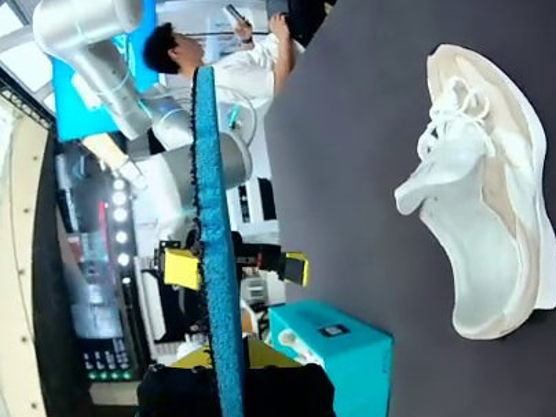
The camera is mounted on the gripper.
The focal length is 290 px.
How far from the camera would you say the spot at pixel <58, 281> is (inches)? Roughly 187.9 inches.
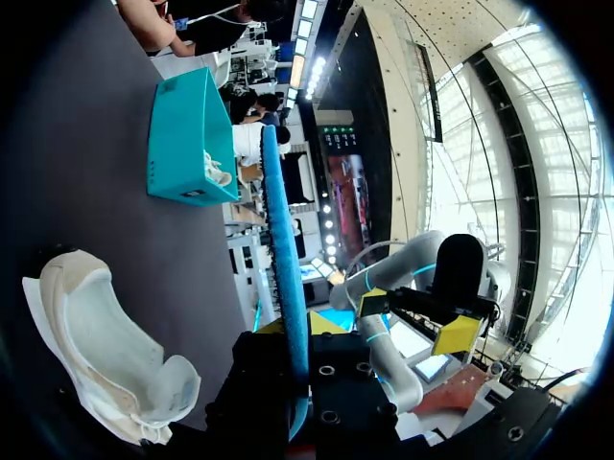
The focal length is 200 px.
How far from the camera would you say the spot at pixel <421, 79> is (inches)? Roughly 163.2 inches.
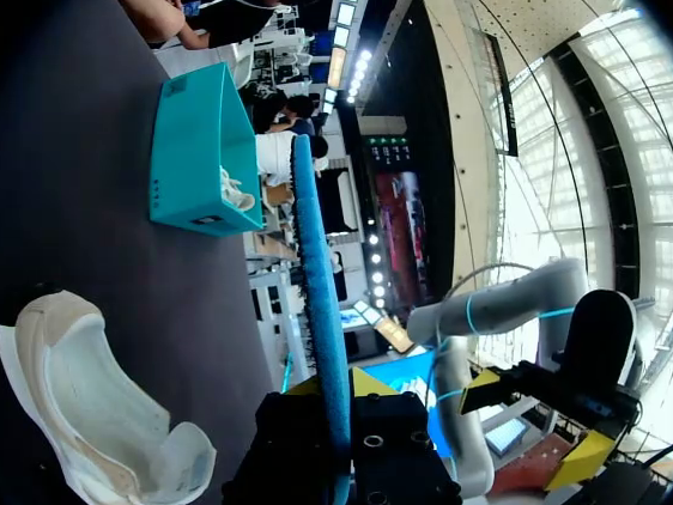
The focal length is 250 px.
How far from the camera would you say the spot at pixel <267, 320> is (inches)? Roughly 152.7 inches.
